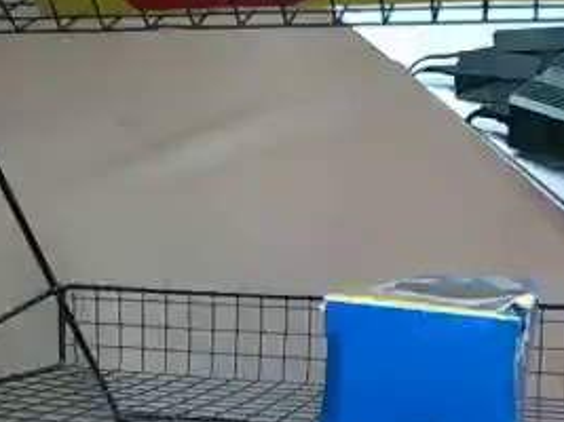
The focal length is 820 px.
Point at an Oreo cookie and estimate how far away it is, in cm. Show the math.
Location: (419, 391)
Edge pixels: (326, 375), (521, 393)
Size in pixels = sqrt((521 - 326)**2 + (393 - 375)**2) = 196 px
True size ~ 5.4 cm
Depth = focal length * true size / size in pixels = 820 * 5.4 / 196 = 22.6 cm
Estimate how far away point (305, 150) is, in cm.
81.1
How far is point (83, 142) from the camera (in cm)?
85.7
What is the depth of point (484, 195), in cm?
73.8
